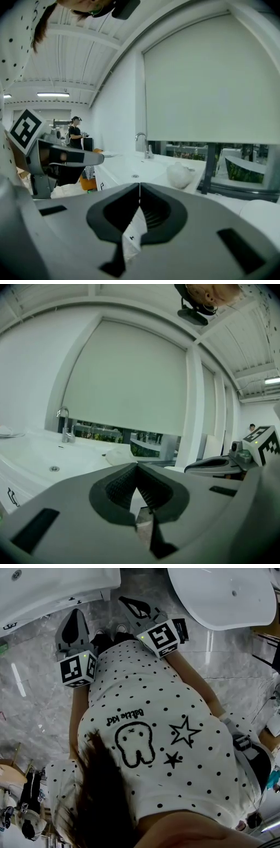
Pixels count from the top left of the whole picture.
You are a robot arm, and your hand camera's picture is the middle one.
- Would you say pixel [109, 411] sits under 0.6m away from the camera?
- No.
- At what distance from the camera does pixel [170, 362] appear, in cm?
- ~99.6cm.
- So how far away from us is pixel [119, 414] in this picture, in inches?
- ~31.9in.
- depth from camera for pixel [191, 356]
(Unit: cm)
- ~104.4cm.
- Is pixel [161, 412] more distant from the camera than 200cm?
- No.
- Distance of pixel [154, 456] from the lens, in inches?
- ~60.9in.
